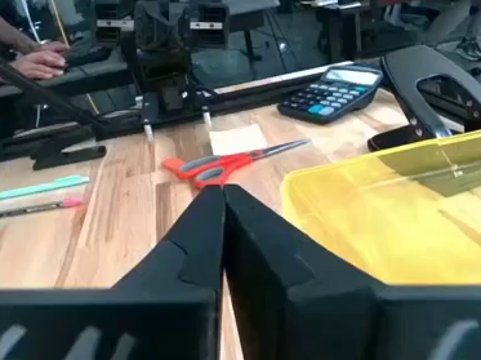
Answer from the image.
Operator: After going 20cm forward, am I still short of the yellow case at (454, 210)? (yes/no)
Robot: yes
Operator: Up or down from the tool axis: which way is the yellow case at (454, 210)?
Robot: down
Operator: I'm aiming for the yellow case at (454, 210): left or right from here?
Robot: right
